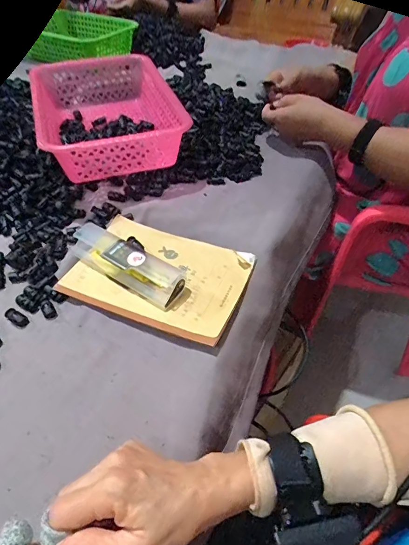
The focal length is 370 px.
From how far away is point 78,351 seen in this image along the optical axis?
0.391 meters

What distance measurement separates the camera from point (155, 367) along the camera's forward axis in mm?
379

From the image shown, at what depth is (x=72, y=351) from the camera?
391 millimetres

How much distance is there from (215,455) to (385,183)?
54.0 centimetres

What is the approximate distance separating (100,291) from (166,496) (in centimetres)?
24.6

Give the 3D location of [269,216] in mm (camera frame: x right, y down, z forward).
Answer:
(94, -81, 527)

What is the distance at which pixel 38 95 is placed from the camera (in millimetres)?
586

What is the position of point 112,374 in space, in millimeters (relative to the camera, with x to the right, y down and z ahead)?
(-94, 104, 374)

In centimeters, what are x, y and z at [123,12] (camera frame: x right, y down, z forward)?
(-23.9, -76.4, 107.7)

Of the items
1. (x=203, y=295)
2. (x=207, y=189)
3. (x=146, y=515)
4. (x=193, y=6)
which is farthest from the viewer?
(x=193, y=6)

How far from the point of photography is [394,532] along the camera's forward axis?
12.02 inches

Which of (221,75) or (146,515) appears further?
(221,75)

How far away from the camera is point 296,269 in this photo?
0.555m

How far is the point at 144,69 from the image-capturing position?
66.8 cm

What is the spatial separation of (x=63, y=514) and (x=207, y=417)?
14.5cm

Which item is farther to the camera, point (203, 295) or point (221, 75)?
point (221, 75)

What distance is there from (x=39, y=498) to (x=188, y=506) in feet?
0.428

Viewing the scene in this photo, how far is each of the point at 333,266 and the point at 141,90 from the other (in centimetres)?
50.2

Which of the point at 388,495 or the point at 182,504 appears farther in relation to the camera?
the point at 388,495

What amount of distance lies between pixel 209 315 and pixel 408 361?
0.872 m

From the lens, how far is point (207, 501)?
0.846 ft

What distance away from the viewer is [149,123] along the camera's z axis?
2.079ft

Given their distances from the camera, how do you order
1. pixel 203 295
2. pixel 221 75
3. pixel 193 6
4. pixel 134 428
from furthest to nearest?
pixel 193 6 > pixel 221 75 > pixel 203 295 > pixel 134 428
